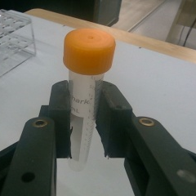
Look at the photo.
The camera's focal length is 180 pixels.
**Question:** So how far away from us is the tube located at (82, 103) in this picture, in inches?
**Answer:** 3.2 inches.

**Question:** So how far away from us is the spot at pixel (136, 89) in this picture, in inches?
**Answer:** 11.7 inches.

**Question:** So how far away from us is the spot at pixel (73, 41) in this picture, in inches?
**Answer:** 2.6 inches.

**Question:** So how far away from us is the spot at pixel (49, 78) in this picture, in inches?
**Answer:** 11.6 inches.

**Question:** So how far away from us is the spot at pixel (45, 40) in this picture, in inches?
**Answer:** 15.2 inches.

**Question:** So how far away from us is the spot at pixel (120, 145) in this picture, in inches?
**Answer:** 3.3 inches.

